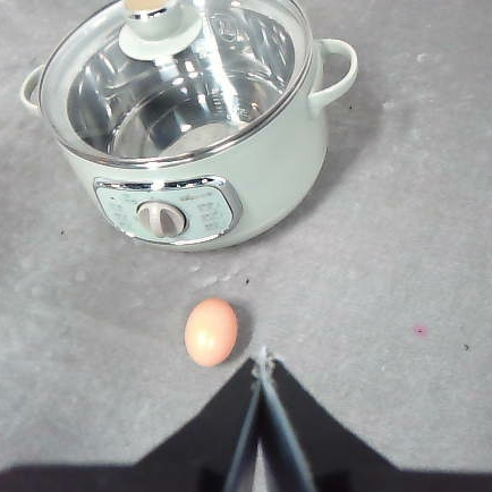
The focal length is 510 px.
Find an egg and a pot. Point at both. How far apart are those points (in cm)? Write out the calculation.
Egg: pixel (210, 331), depth ≈ 41.3 cm
Pot: pixel (270, 169), depth ≈ 41.7 cm
Offset across the image ≈ 14.1 cm
Depth offset = 41.7 − 41.3 = 0.4 cm
Distance = √(offset across the image² + depth offset²) = √(14.1² + 0.4²) = 14.1 cm
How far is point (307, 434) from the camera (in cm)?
9.0
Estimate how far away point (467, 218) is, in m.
0.468
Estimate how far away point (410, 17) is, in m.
0.626
